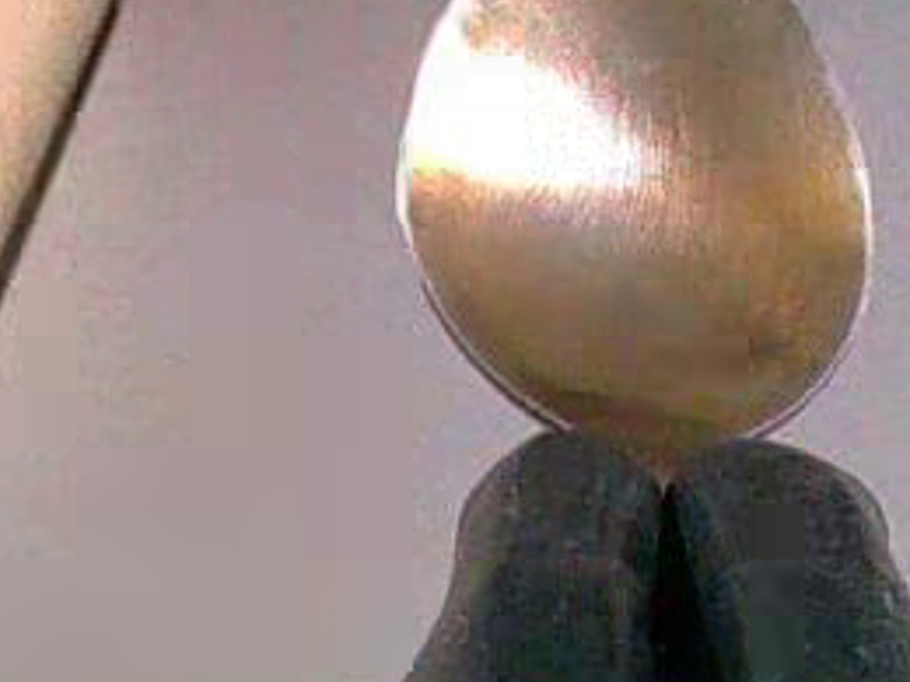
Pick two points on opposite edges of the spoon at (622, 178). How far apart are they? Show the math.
True size ≈ 4.3 cm
Opposite edges: (418, 266), (836, 87)
Apparent size = √((836 − 418)² + (266 − 87)²) = 455 px
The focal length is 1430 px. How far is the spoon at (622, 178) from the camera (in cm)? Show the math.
Depth = focal length × true size ÷ apparent size = 1430 × 4.3 ÷ 455 = 13.5 cm
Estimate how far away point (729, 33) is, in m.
0.133
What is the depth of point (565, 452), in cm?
9.4
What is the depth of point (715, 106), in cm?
13.1
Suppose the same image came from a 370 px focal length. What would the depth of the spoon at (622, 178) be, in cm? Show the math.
Depth = focal length × true size ÷ apparent size = 370 × 4.3 ÷ 455 = 3.5 cm
